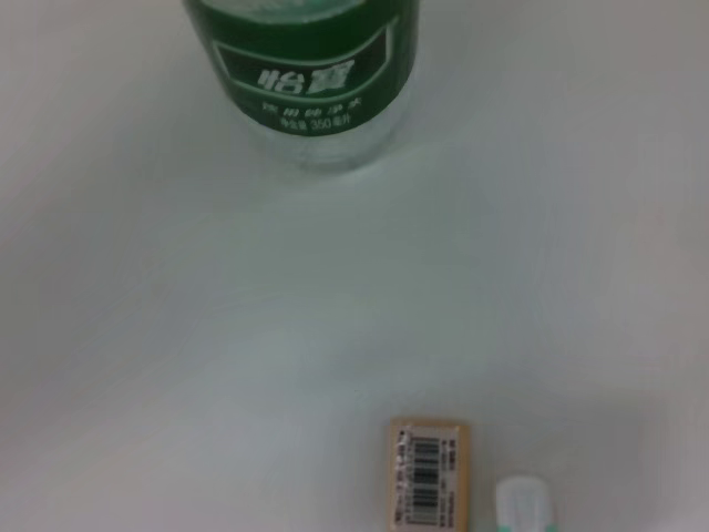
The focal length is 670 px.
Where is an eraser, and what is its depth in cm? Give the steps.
Location: (430, 470)
Edges: (389, 474), (469, 474)
Size in pixels = 469 - 389 = 80 px
Real size: about 2.1 cm
Distance from the camera = focal length * real size / size in pixels = 670 * 2.1 / 80 = 17.6 cm
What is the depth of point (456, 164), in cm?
21.6
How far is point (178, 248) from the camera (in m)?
0.213
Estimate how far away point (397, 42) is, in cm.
16.4
